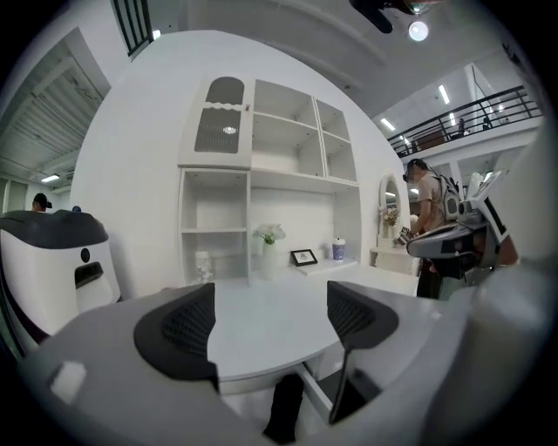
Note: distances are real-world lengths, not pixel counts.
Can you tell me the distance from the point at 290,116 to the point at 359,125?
1.087 metres

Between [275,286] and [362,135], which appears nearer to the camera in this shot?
[275,286]

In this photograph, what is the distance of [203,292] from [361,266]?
890 millimetres

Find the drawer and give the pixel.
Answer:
[319,394]

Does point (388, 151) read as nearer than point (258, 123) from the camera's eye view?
No

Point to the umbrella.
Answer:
[284,406]

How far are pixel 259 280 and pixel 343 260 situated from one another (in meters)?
0.570

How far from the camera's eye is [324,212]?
957 mm

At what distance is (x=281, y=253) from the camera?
81.9 cm

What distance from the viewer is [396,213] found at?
41.36 inches

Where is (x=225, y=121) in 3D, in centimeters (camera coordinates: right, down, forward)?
(-22.5, -44.4, 48.3)

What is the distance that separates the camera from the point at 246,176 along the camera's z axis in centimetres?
53.7

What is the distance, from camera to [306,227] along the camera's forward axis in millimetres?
894

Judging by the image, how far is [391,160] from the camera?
1542mm

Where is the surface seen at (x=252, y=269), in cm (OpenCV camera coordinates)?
(-13.6, 28.5, 73.2)

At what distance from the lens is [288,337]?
9.59 inches

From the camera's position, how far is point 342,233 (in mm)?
908

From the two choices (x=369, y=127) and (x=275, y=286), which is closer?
(x=275, y=286)

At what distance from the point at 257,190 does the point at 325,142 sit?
569 mm
